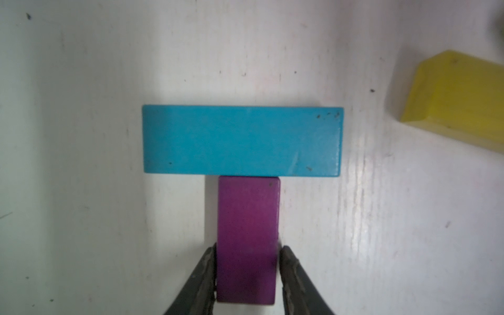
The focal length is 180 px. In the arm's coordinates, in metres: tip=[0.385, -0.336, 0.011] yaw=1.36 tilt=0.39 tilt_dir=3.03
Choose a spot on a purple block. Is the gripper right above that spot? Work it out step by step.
Purple block: at (247, 218)
Where the gripper would land: (249, 254)
Offset right in the image ≈ -0.001 m
Offset up in the image ≈ 0.023 m
Image right, in the arm's axes = (cos(yaw), sin(yaw)) = (cos(1.36), sin(1.36)) = (0.209, 0.978)
Image up, in the arm's axes = (-sin(yaw), cos(yaw)) = (-0.978, 0.209)
Move = offset right × image right + offset up × image up = -0.001 × (0.209, 0.978) + 0.023 × (-0.978, 0.209) = (-0.023, 0.004) m
Goal = tip + move = (0.385, -0.336) + (-0.023, 0.004) = (0.362, -0.332) m
Length of the move = √((-0.023)² + 0.004²) = 0.023 m
Lined up (within 0.02 m)? 0.023 ≥ 0.02, so no
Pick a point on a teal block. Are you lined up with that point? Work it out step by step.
Teal block: at (242, 140)
Where the gripper would land: (249, 254)
Offset right in the image ≈ -0.002 m
Offset up in the image ≈ 0.058 m
Image right, in the arm's axes = (cos(yaw), sin(yaw)) = (cos(1.36), sin(1.36)) = (0.209, 0.978)
Image up, in the arm's axes = (-sin(yaw), cos(yaw)) = (-0.978, 0.209)
Move = offset right × image right + offset up × image up = -0.002 × (0.209, 0.978) + 0.058 × (-0.978, 0.209) = (-0.057, 0.010) m
Goal = tip + move = (0.385, -0.336) + (-0.057, 0.010) = (0.328, -0.326) m
Length of the move = √((-0.057)² + 0.010²) = 0.058 m
Lined up (within 0.02 m)? 0.058 ≥ 0.02, so no
